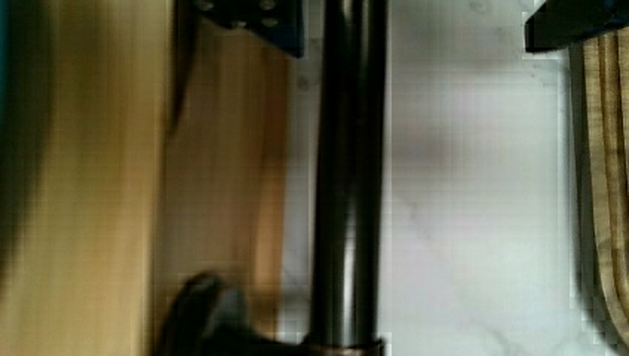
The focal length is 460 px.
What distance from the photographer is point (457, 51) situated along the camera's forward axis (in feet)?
0.743

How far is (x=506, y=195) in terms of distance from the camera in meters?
0.215

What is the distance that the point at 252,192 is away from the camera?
0.625 ft

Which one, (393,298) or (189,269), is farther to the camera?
(393,298)

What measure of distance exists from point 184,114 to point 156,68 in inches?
0.87

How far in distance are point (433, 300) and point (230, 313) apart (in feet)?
0.358

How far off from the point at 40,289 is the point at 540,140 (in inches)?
8.02

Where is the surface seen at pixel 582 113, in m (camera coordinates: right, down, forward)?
(0.117, -0.027, 0.206)

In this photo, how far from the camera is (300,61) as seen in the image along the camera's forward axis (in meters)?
0.236

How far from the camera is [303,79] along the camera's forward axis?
23.5 centimetres

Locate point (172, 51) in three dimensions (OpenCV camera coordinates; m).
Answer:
(-0.036, -0.030, 0.111)

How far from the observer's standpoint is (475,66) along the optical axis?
22.4 cm

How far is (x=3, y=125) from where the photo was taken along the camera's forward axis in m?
0.110

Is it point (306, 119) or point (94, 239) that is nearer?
point (94, 239)

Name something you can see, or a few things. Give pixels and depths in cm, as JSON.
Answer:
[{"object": "black handle", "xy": [349, 169], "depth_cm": 13.7}]

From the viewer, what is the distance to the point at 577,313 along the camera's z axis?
0.203 meters

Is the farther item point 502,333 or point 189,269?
point 502,333
